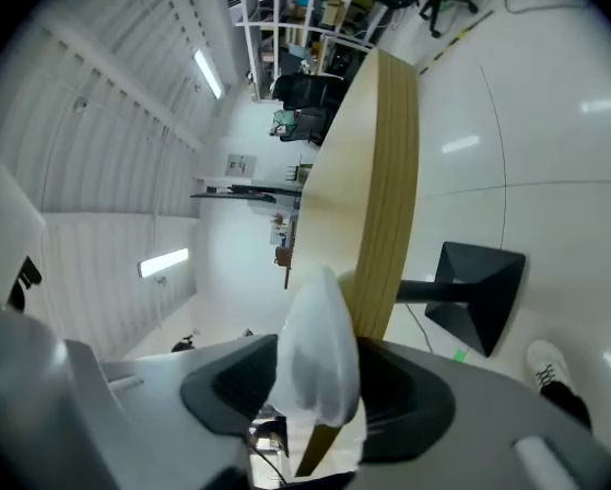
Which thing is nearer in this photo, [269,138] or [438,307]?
[438,307]

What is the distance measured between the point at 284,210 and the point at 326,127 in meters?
1.452

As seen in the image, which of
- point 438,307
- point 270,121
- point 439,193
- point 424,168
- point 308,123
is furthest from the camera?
point 270,121

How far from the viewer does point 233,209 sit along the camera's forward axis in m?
3.337

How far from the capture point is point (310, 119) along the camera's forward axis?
192.8 centimetres

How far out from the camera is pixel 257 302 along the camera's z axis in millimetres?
3594

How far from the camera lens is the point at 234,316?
3.600 m

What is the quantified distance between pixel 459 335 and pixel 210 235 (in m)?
4.029

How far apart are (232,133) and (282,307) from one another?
13.149 feet

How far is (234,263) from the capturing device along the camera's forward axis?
346.3 cm

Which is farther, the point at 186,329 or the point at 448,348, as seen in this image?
the point at 186,329

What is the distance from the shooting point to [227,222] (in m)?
3.362

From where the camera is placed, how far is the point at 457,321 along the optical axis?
1.550 ft

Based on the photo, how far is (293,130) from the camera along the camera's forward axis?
6.378 ft

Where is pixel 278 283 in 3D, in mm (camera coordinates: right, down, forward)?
(-615, 858, 3574)

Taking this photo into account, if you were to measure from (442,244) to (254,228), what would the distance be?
3.269m

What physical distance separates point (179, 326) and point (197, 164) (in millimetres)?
3525

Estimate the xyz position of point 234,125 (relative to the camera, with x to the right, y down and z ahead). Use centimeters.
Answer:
(-156.3, -259.9, 304.6)

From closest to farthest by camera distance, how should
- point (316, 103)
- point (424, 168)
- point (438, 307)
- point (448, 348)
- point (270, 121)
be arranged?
1. point (448, 348)
2. point (438, 307)
3. point (424, 168)
4. point (316, 103)
5. point (270, 121)

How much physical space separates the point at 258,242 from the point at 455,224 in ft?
10.859

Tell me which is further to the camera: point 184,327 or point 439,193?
point 184,327

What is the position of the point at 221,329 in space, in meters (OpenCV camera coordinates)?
(-2.157, 2.094, 3.625)

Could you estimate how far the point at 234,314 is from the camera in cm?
359.5
